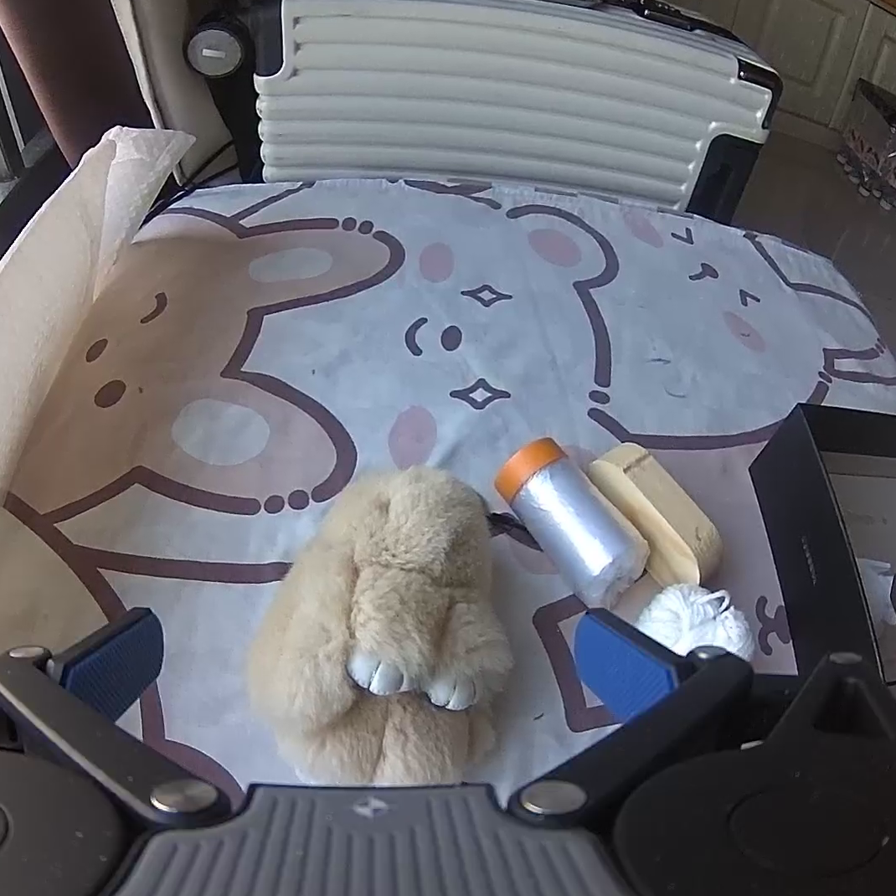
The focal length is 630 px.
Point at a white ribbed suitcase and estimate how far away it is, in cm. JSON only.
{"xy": [470, 74], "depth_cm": 45.5}
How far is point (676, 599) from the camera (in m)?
0.285
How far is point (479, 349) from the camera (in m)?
0.425
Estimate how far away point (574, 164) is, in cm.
51.9
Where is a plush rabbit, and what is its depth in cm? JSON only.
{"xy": [381, 661], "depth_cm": 23.3}
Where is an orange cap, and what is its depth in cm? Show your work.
Location: (539, 452)
Endpoints: (496, 490), (555, 442)
Size in the image = √((555 - 496)² + (490 - 442)²) = 76 px
True size ≈ 4.1 cm
Distance = focal length · true size / size in the image = 630 · 4.1 / 76 = 34.0 cm
